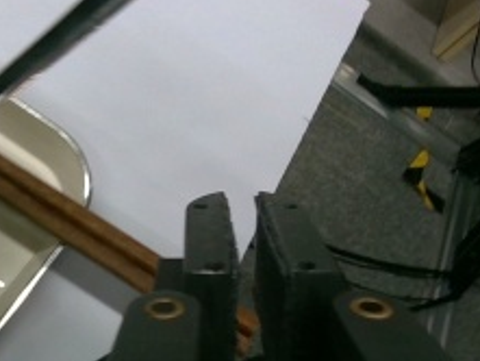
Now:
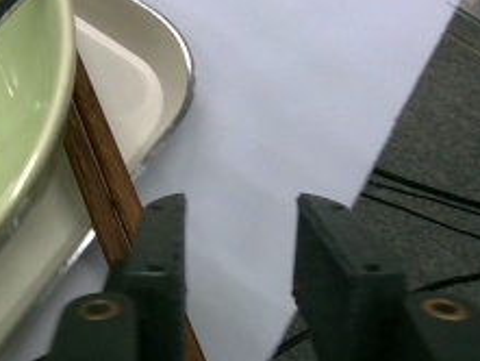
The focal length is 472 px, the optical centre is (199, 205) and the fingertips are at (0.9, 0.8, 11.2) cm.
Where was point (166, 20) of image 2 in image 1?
[65, 132]
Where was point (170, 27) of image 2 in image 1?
[69, 138]
